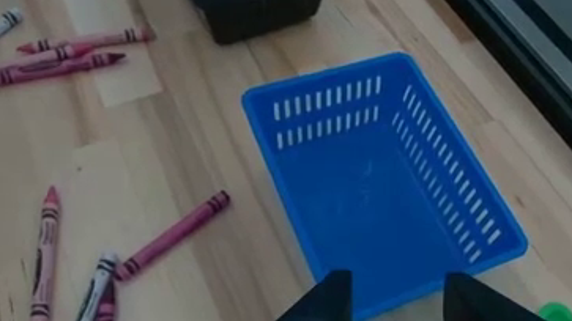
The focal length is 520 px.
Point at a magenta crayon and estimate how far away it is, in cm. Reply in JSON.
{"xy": [215, 203], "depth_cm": 32.3}
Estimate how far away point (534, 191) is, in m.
0.361
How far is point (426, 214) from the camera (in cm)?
33.9
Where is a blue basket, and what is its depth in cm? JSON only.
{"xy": [393, 203], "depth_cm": 34.1}
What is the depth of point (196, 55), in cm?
38.9
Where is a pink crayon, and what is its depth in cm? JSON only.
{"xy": [54, 68], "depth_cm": 36.4}
